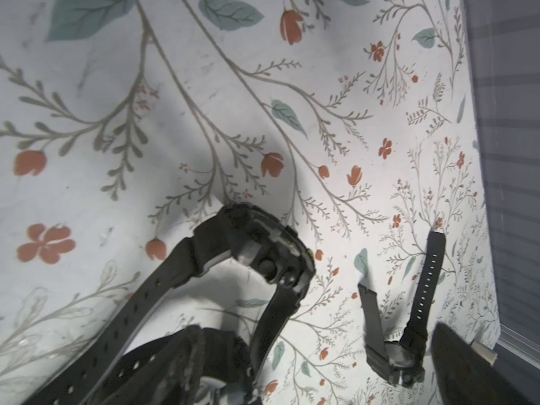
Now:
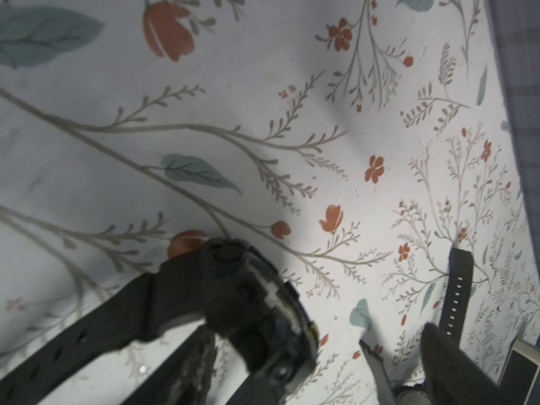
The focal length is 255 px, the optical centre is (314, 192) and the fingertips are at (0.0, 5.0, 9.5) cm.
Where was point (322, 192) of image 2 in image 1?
[351, 153]
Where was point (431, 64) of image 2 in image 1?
[429, 84]
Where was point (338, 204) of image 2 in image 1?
[359, 166]
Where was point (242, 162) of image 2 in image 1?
[311, 117]
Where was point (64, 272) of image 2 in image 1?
[210, 155]
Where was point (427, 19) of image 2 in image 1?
[429, 53]
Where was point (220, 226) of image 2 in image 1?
[291, 156]
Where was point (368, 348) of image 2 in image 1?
[364, 288]
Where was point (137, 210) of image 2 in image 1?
[253, 129]
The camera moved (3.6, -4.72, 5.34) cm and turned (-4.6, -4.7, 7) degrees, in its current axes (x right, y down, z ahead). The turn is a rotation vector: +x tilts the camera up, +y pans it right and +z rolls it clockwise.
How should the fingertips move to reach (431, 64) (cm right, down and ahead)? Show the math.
In image 1: (429, 84)
Lens distortion: small, but non-square pixels can throw off triangulation
Depth ~ 16.4 cm
Right of the camera ~ 7.5 cm
Down from the camera ~ -7.7 cm
Offset = (right, down, depth) - fingertips = (7.5, -7.7, 16.4) - (0.0, 5.0, 9.5) = (7.5, -12.7, 6.9) cm
Between the fingers? no
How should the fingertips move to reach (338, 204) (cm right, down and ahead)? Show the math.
In image 1: (359, 166)
Lens distortion: small
Corrected for the turn = (359, 166) rotated by (4.6, 4.7, -7) degrees = (377, 138)
Parallax in y = 138 - 204 = -66 px
Pixels from centre = 138 - 192 = -54 px
Depth = (focal length * move down - pixels from centre * move ahead) / parallax = (255 * (-4.72) - (-54) * 5.34) / (-66) = (-1203.6 - (-288.36)) / (-66) = -915.24 / (-66) = 13.9 cm
Right of the camera = (x - centre x) * depth / focal length = (338 - 314) * 13.9 / 255 = 1.3 cm
Down from the camera = (y - centre y) * depth / focal length = (204 - 192) * 13.9 / 255 = 0.7 cm
Offset = (right, down, depth) - fingertips = (1.3, 0.7, 13.9) - (0.0, 5.0, 9.5) = (1.3, -4.3, 4.4) cm
Between the fingers? no
